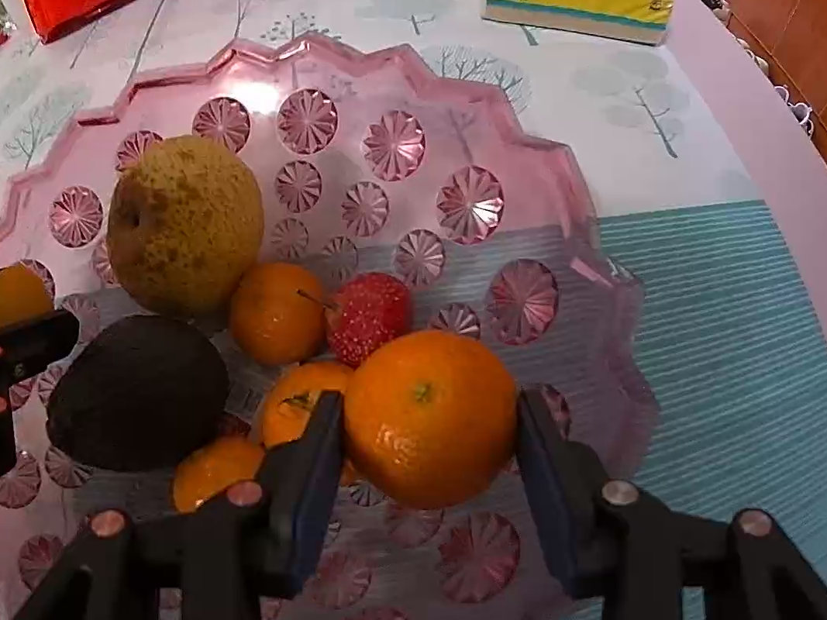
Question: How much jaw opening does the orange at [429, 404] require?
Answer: 0.040 m.

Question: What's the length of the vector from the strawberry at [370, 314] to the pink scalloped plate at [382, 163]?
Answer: 0.070 m.

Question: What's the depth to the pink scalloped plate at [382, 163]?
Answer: 0.195 m.

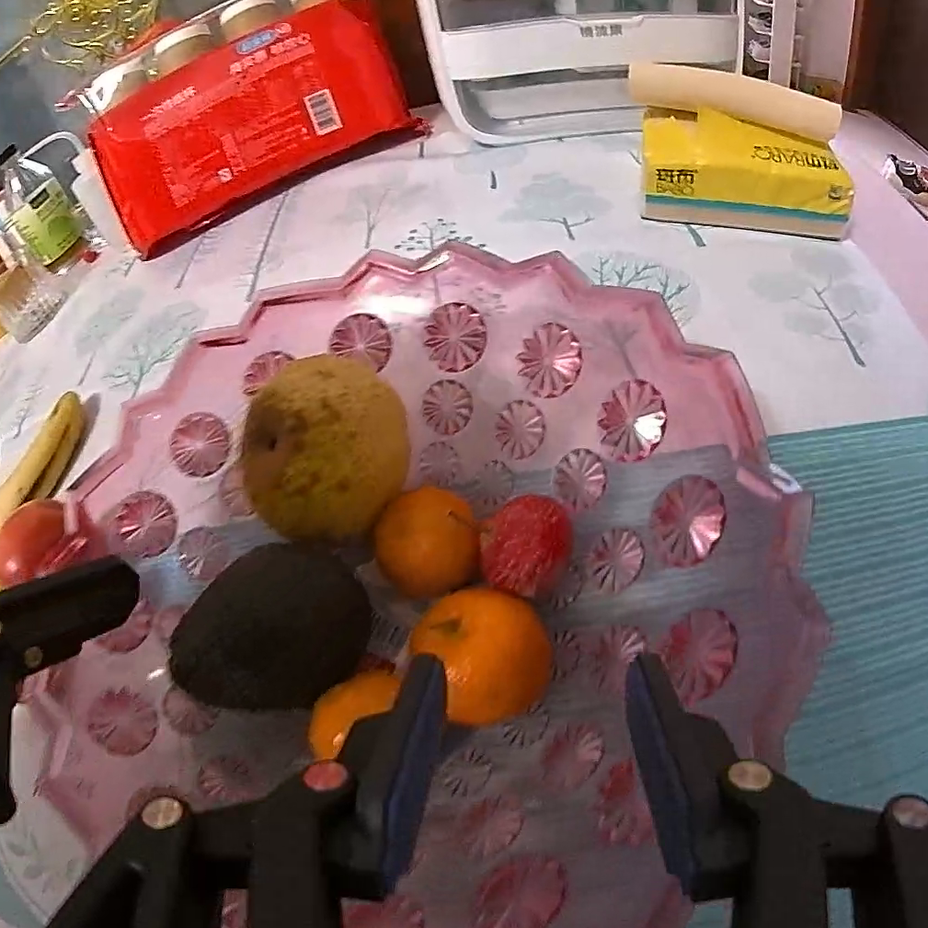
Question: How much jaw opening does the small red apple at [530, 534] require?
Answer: 0.030 m.

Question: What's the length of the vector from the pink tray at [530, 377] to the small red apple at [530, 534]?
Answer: 0.071 m.

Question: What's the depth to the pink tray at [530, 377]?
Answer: 0.217 m.

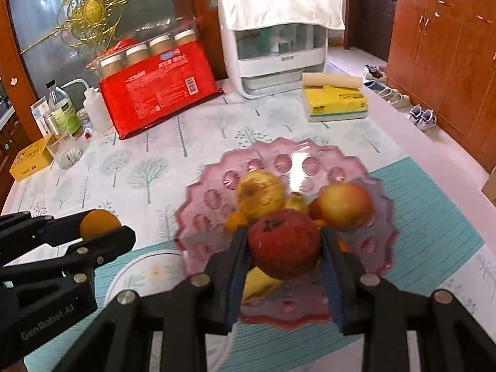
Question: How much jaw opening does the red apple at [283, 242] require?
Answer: 0.031 m.

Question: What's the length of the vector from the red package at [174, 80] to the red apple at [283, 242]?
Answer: 0.569 m.

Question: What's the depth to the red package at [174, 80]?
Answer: 0.543 m.

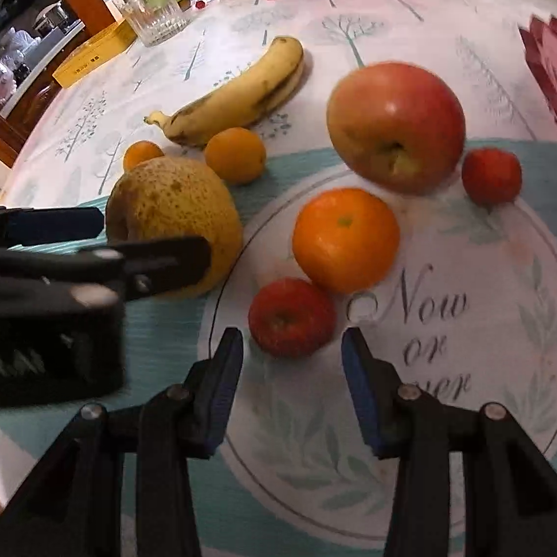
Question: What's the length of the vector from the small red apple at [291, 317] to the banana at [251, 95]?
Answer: 0.144 m.

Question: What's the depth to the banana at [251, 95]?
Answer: 0.174 m.

